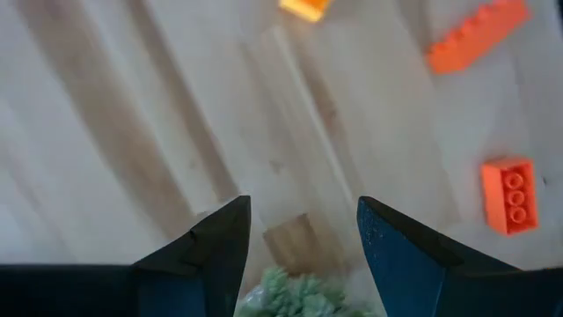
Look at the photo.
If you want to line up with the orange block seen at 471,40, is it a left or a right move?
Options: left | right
right
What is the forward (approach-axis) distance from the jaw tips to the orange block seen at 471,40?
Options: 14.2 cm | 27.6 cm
14.2 cm
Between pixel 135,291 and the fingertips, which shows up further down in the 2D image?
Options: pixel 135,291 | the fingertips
pixel 135,291
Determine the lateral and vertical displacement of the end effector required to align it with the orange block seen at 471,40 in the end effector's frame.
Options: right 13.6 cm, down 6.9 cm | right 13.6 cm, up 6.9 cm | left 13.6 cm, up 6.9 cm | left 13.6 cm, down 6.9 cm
right 13.6 cm, up 6.9 cm
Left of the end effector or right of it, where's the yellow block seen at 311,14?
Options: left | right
right
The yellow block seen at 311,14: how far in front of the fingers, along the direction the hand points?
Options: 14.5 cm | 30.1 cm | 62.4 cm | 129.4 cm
14.5 cm
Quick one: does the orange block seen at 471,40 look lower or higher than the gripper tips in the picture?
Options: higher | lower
higher
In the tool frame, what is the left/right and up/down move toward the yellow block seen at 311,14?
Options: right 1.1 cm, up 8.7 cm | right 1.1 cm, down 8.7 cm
right 1.1 cm, up 8.7 cm
